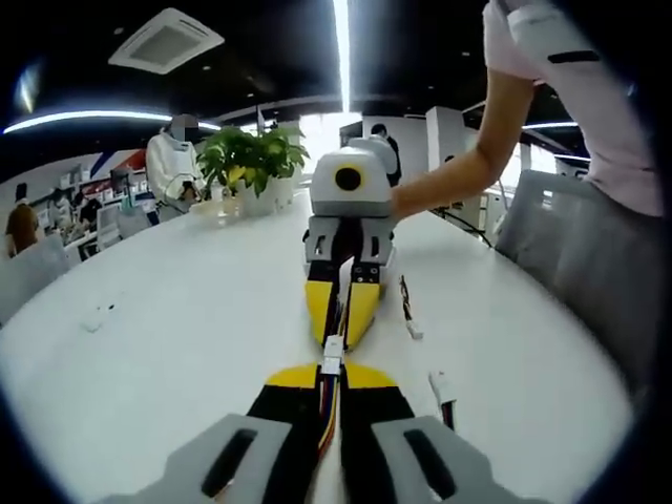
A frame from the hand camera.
- If I'm looking through this camera, how far away is pixel (516, 245)?
- 290 mm
- How far is pixel (397, 330) from where the picture was taken?
- 170 mm
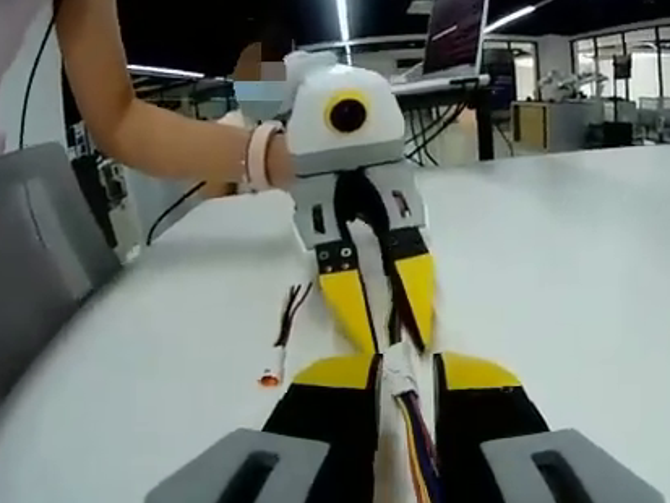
- If I'm looking through this camera, how far away is pixel (226, 338)?
- 214 mm
- How far is pixel (562, 80) from where the picture was taken?
- 4017 mm
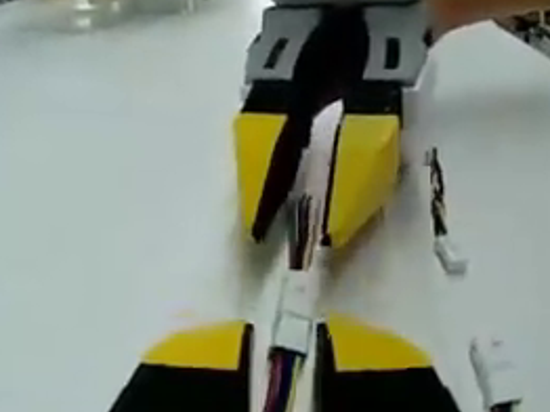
- If I'm looking through this camera, how far away is pixel (183, 225)?
- 198 mm
- How far is pixel (532, 150) from where the picture was taken?
- 249 mm
